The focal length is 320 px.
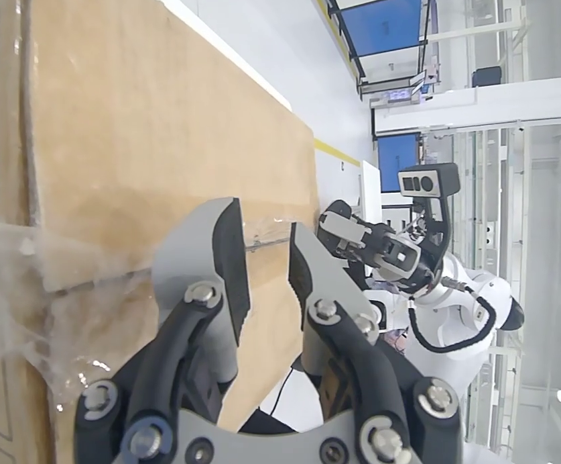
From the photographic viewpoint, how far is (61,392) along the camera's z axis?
0.095 m

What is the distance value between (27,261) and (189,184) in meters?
0.079

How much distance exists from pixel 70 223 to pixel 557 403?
9.932m

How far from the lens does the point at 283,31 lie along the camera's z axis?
2299 mm

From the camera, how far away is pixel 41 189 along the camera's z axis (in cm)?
9.0

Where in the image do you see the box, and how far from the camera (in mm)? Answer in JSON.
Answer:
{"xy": [134, 127], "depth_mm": 123}

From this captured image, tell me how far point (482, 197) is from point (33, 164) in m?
9.417

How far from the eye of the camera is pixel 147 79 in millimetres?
129

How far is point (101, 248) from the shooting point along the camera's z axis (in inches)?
4.25

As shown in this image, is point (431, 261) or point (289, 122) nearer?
point (289, 122)

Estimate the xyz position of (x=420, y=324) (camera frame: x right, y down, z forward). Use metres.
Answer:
(0.187, 0.124, 0.433)

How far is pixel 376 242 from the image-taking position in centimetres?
34.2

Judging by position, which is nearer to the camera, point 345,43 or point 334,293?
point 334,293

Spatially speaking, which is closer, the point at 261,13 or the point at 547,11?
the point at 261,13

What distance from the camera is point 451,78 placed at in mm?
6964

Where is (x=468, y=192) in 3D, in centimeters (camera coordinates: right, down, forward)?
(476.7, -100.3, 818.0)

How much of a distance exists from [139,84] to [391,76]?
21.233ft

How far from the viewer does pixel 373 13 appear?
3611 mm
